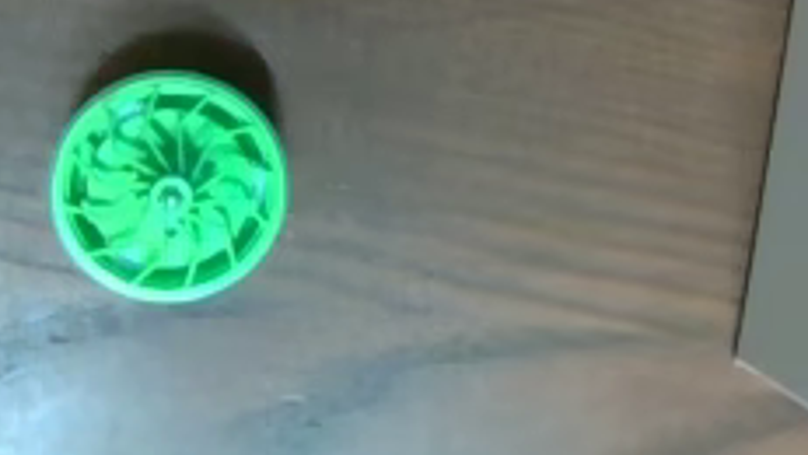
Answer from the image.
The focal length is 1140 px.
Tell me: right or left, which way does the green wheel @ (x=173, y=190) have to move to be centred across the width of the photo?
right

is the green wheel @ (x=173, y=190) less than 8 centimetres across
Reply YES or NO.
YES

